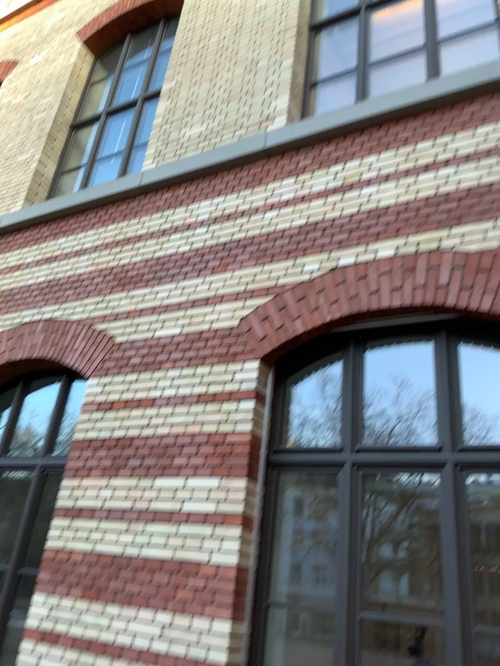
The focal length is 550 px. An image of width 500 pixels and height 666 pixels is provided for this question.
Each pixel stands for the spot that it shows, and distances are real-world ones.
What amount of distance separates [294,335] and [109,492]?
1.65m

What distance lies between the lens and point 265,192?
437 centimetres

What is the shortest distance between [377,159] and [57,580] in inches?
144

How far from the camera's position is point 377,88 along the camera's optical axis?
4.59 metres

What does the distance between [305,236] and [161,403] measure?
1566mm

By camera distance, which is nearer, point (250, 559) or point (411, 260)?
point (250, 559)

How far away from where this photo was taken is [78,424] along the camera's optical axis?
13.6 ft

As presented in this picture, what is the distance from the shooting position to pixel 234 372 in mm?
3740

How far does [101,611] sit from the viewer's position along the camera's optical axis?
11.1 feet

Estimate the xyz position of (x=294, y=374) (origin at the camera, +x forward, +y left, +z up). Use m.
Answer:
(3.89, -0.32, -0.34)

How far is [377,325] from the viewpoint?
140 inches

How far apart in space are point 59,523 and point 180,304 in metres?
1.78

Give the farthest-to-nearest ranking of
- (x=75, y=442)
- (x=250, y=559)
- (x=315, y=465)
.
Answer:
(x=75, y=442) > (x=315, y=465) > (x=250, y=559)

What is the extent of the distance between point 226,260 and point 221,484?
1715 millimetres

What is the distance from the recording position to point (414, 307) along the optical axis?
3.41 metres

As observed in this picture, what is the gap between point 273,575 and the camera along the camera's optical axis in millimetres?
3352

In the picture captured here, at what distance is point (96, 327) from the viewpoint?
4.64 m

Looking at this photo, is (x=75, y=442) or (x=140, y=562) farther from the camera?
(x=75, y=442)

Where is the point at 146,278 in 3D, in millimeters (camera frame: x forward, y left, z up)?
(4641, 866, 401)

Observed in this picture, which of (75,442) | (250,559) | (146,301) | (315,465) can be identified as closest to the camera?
(250,559)

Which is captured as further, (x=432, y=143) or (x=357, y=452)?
(x=432, y=143)

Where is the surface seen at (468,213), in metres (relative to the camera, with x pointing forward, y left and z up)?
(3.40, -1.35, 0.69)

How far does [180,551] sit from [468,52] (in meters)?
4.22
